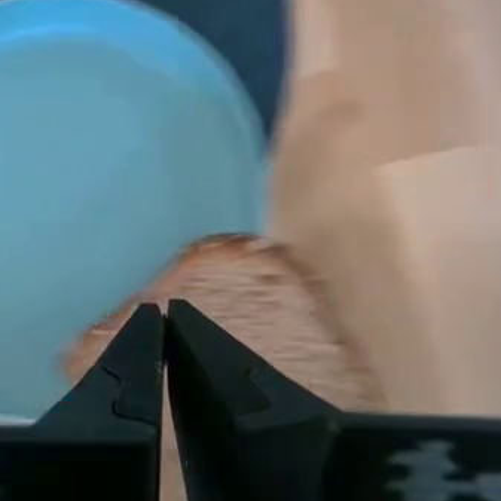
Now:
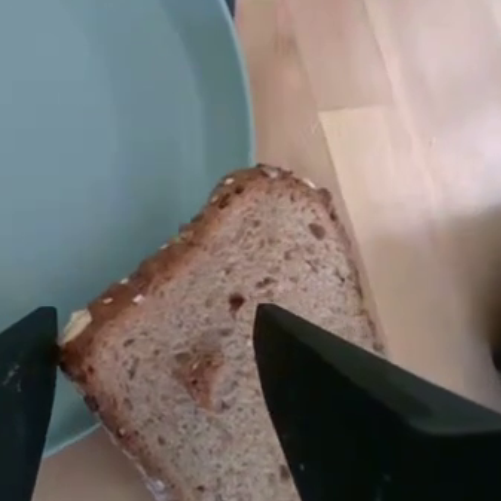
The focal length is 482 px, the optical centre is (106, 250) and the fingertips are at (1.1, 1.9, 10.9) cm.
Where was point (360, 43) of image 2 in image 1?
[441, 95]
